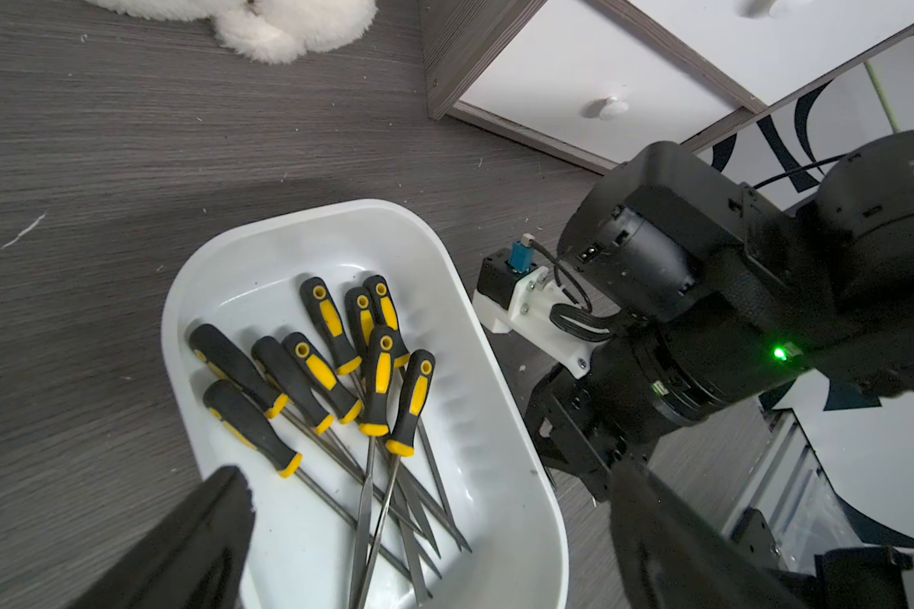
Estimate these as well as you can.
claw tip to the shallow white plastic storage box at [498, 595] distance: 21.4 cm
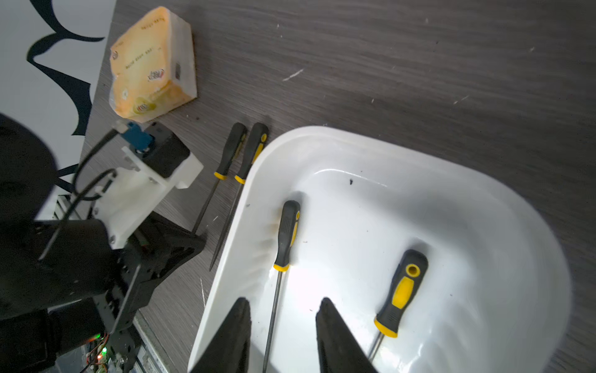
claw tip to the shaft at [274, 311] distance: 12.4 cm
